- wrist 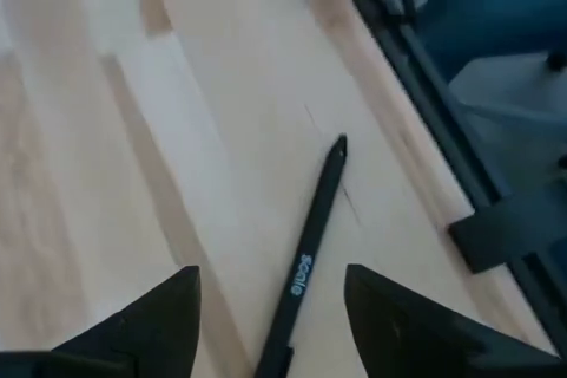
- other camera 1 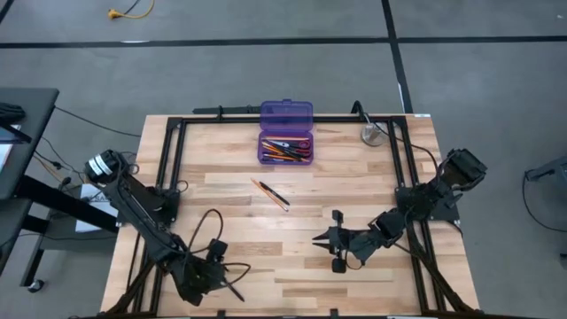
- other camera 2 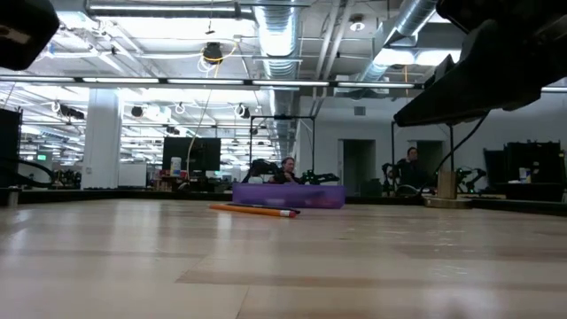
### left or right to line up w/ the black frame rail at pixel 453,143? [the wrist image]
right

